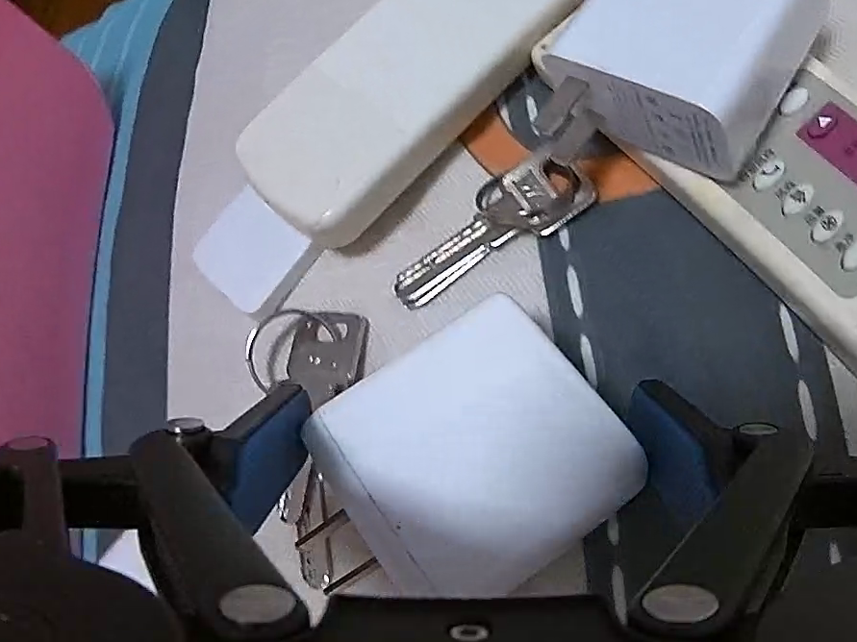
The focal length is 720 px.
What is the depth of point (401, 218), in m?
0.209
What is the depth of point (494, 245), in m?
0.194
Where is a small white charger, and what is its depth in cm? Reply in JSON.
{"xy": [477, 469], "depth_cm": 12.5}
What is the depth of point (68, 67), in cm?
25.9
